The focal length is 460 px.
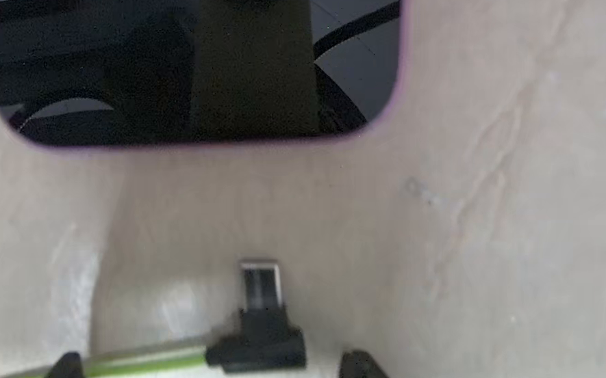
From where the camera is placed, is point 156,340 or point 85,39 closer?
point 85,39

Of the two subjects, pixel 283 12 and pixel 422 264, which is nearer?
pixel 283 12

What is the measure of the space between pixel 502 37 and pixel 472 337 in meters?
0.058

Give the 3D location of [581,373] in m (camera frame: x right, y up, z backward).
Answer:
(0.056, -0.035, -0.116)

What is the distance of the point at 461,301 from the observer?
10.6 centimetres

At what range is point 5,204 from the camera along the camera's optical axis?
0.287 ft

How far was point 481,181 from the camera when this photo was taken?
9.7 centimetres

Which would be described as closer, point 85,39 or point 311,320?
point 85,39

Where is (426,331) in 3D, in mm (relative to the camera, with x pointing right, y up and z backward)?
(24, -27, -108)

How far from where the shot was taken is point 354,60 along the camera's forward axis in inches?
3.34

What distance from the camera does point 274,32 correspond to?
81mm

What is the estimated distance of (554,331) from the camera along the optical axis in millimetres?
111

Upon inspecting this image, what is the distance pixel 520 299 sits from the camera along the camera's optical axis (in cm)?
10.7

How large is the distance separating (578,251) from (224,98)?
75 millimetres

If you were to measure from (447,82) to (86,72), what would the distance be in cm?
6.7

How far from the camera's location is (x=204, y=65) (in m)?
0.081

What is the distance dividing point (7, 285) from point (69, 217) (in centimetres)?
2.2

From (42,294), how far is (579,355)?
114 millimetres

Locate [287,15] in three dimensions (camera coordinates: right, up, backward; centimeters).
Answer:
(-0.3, 2.9, -8.0)

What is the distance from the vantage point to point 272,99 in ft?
0.282

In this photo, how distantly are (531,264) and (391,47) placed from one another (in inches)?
2.00
